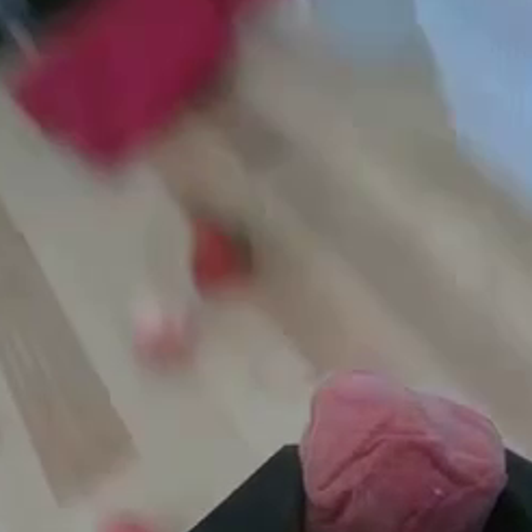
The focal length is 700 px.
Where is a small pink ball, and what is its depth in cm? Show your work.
Pixel: (161, 325)
Edge pixels: (133, 331), (195, 331)
Span in the image = 195 - 133 = 62 px
Actual span ~ 3.1 cm
Depth = focal length * actual span / span in the image = 700 * 3.1 / 62 = 35.0 cm
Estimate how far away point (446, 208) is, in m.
0.360
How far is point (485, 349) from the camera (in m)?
0.315
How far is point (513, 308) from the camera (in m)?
0.321
